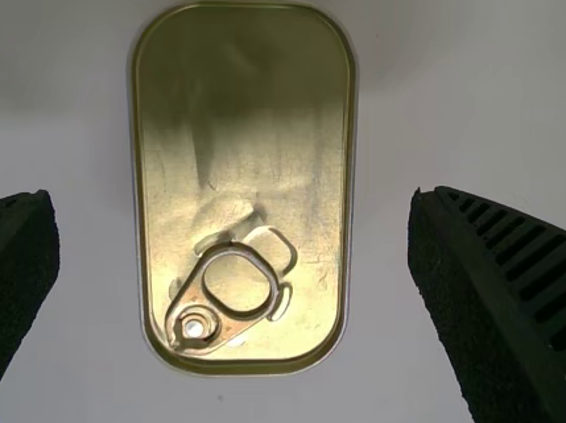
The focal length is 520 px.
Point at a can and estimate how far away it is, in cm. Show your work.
Pixel: (244, 84)
Edges: (135, 186), (351, 186)
Apparent size = 351 - 135 = 216 px
True size: about 5.6 cm
Depth = focal length * true size / apparent size = 520 * 5.6 / 216 = 13.5 cm
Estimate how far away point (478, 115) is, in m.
0.184
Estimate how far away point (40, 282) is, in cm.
10.7
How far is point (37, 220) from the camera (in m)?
0.107
